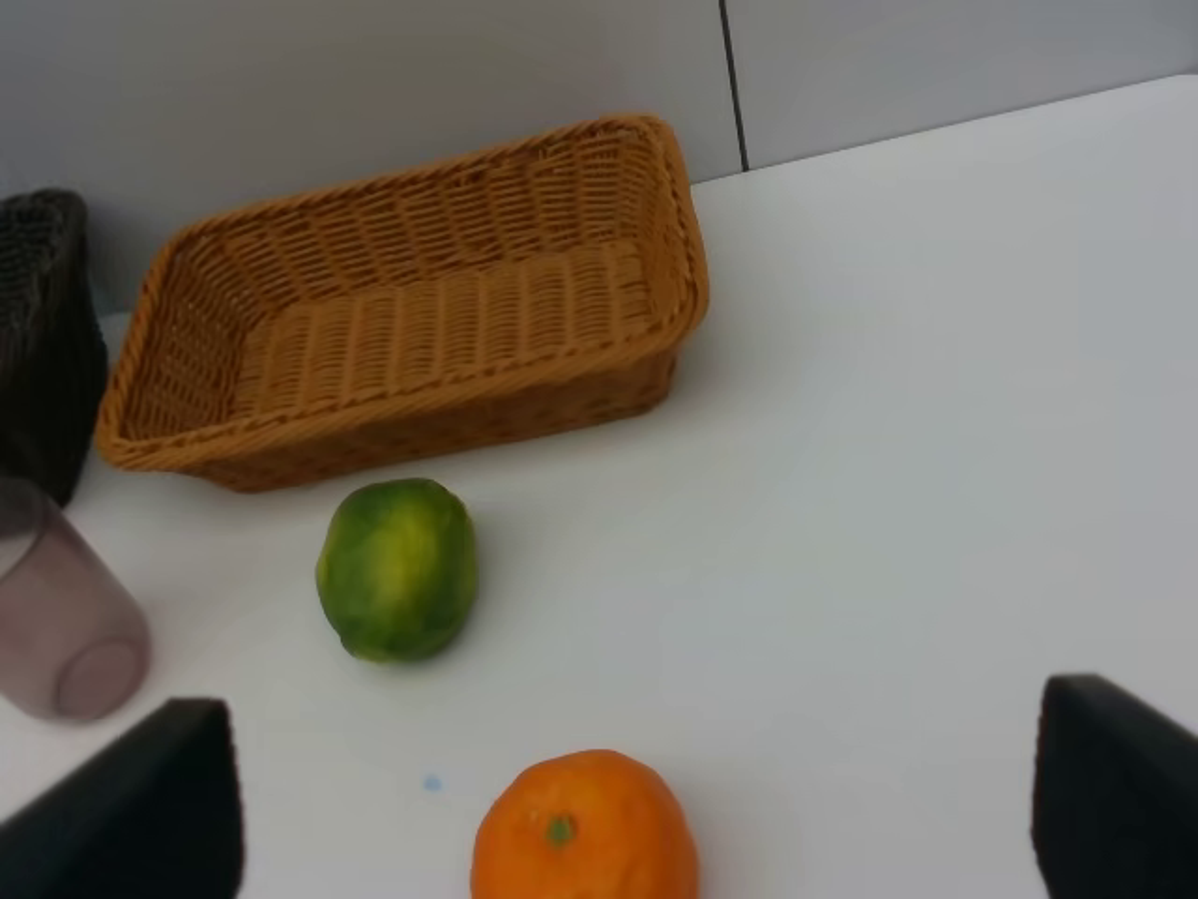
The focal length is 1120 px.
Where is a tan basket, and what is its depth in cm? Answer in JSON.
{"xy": [410, 317], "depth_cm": 57.2}
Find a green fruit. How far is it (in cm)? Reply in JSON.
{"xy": [395, 570], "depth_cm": 40.3}
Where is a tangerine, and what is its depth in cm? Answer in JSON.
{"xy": [579, 832], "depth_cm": 31.0}
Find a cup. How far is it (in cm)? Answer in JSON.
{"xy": [66, 630], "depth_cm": 41.0}
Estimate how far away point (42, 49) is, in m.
0.52
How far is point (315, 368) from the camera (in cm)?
55.9
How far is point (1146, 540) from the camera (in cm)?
40.0
